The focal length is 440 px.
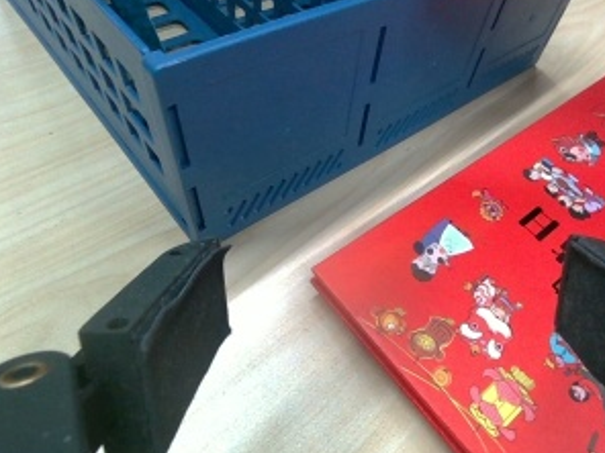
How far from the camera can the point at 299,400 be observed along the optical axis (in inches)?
6.20

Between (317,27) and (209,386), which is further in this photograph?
(209,386)

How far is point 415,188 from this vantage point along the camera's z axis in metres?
0.217

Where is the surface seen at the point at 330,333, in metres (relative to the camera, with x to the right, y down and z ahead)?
(0.011, 0.042, 0.172)

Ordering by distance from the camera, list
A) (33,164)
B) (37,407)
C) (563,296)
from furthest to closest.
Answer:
(33,164), (563,296), (37,407)

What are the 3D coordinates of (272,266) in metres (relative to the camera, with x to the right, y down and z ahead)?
(-0.012, 0.017, 0.188)

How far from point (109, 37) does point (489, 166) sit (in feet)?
0.512

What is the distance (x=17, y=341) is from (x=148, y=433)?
12.9 cm

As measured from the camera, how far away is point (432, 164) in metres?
0.228

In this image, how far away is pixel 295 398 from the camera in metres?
0.158

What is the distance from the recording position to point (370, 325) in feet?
0.501

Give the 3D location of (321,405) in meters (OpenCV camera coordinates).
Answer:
(0.007, 0.064, 0.157)

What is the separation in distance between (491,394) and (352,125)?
12.0cm

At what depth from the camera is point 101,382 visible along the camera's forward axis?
6.5 cm

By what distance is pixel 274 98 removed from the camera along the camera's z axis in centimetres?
15.1

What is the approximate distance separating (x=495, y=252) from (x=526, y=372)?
48mm

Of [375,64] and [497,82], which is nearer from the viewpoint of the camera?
[375,64]

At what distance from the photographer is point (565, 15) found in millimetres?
328

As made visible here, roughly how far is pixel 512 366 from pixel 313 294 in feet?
0.259

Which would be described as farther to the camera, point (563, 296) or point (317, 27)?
point (317, 27)

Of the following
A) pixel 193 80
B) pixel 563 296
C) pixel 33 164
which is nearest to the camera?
pixel 563 296

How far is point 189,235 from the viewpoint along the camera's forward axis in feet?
0.625

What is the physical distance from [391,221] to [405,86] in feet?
0.214
